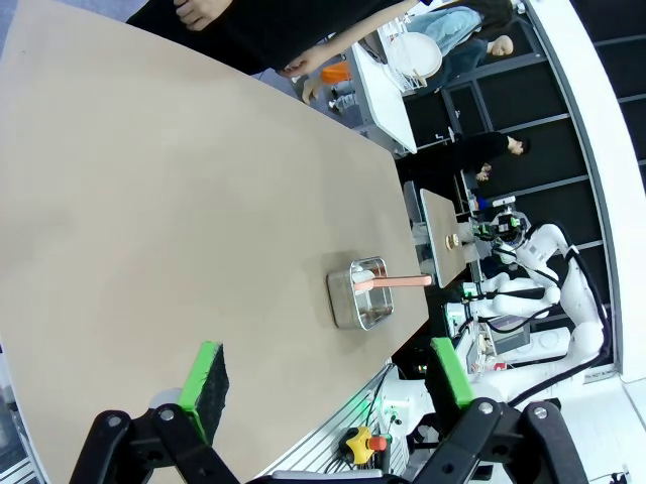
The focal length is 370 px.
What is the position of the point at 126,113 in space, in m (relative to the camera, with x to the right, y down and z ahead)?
(-0.220, -0.151, 0.353)

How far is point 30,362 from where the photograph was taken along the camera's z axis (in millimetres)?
220

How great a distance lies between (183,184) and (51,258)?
19.1cm

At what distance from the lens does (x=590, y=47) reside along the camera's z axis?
287.8 cm

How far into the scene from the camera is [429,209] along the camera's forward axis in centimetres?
212.8

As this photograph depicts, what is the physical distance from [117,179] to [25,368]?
0.682 feet

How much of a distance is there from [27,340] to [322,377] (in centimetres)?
45.0

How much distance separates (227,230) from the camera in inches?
18.31

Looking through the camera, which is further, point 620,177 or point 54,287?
point 620,177

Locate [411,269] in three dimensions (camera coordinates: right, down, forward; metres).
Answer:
(0.275, 0.068, 1.113)

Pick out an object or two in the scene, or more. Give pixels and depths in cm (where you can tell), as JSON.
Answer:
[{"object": "table", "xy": [152, 202], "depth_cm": 37.0}, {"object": "pan", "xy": [362, 295]}]

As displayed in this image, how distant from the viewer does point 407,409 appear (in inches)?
40.84

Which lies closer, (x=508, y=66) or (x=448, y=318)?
(x=448, y=318)

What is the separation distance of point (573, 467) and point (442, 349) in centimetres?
6.8

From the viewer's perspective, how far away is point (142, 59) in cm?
37.9

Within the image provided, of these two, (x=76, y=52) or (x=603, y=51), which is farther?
(x=603, y=51)

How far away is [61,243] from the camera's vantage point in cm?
26.9

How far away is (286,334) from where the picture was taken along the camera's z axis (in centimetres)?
52.5
